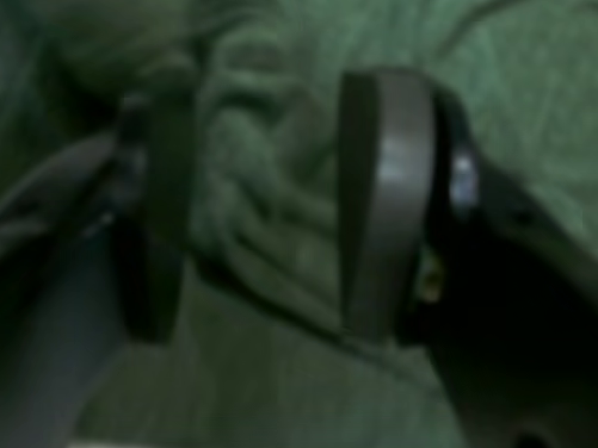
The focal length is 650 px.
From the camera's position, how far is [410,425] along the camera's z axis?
209mm

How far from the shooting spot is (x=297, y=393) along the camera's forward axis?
0.604 feet

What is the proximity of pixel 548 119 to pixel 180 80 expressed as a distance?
0.148 m

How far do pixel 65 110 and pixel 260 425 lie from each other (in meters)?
0.096

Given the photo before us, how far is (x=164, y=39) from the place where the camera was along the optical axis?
0.153 meters

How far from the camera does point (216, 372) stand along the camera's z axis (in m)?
0.170

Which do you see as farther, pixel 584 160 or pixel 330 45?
pixel 584 160

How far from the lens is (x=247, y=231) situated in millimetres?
171

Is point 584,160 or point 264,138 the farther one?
point 584,160

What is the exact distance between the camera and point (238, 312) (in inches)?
6.76

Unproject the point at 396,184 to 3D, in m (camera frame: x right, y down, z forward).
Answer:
(0.013, -0.006, 0.088)

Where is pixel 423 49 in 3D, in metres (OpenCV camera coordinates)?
(0.039, -0.056, 0.202)

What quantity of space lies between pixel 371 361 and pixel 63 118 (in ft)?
0.371

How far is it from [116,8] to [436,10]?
0.348 ft

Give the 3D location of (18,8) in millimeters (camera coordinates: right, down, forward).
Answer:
(-60, -46, 133)

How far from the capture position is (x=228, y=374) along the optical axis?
171 mm

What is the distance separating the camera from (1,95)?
133 mm

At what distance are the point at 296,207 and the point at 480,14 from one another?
0.324 ft

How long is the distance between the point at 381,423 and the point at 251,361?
0.052 meters

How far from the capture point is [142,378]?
0.520ft
